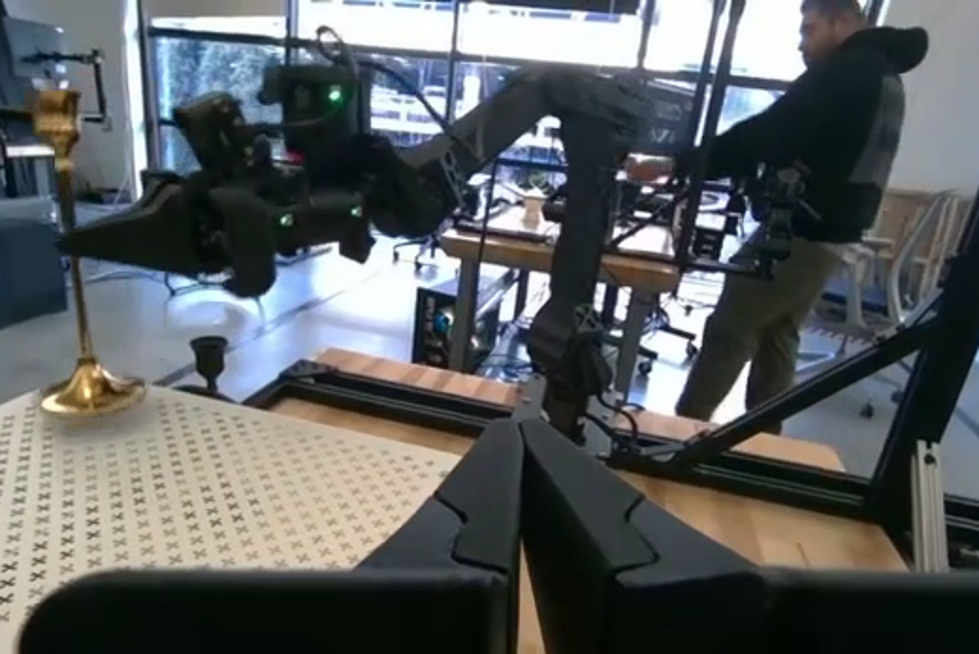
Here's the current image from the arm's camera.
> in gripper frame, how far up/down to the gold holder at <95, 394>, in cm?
12.2 cm down
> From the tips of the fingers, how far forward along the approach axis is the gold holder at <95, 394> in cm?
28.8 cm
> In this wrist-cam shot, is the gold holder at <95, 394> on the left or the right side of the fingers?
Left
